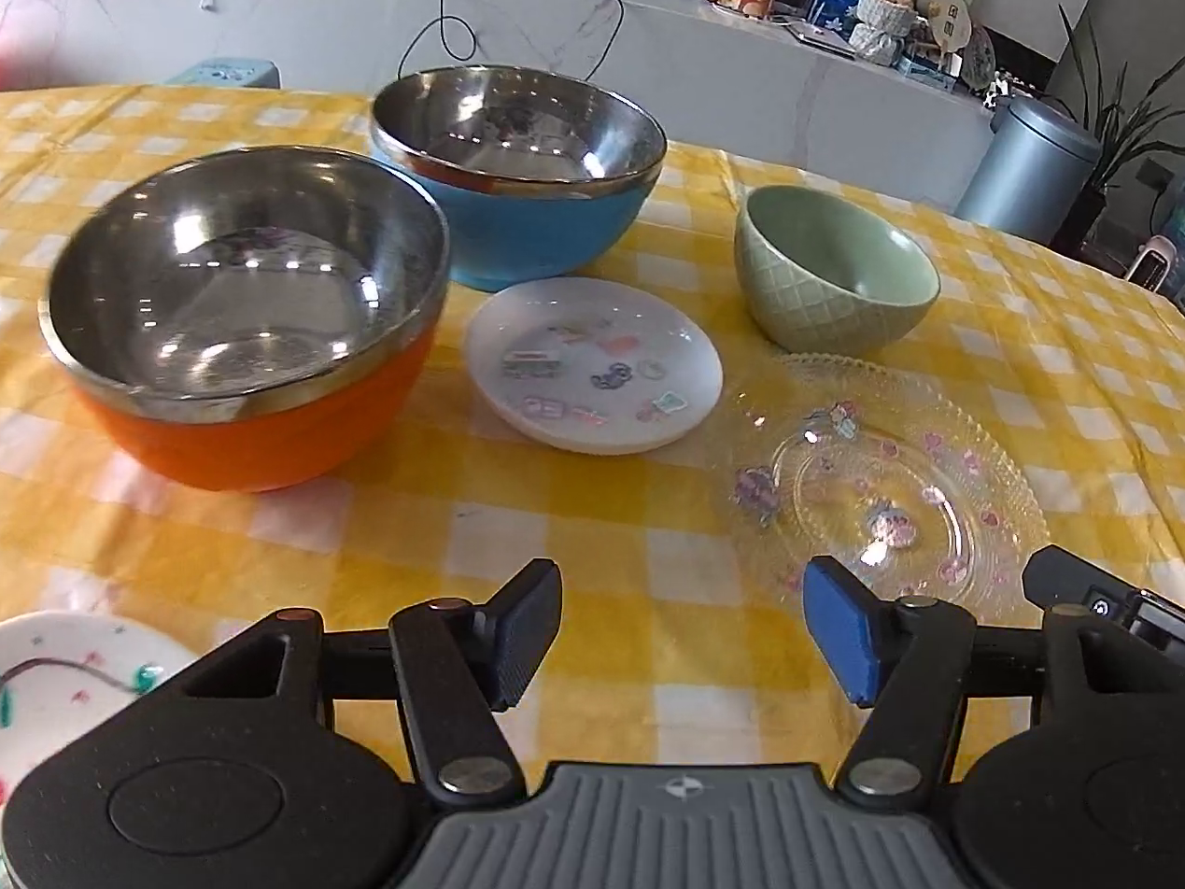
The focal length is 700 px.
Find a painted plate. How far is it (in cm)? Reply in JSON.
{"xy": [587, 367], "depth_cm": 25.8}
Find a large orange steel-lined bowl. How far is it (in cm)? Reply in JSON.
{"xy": [246, 312], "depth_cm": 18.3}
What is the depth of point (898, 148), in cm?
146.2
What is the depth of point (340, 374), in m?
0.145
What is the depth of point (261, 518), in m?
0.178
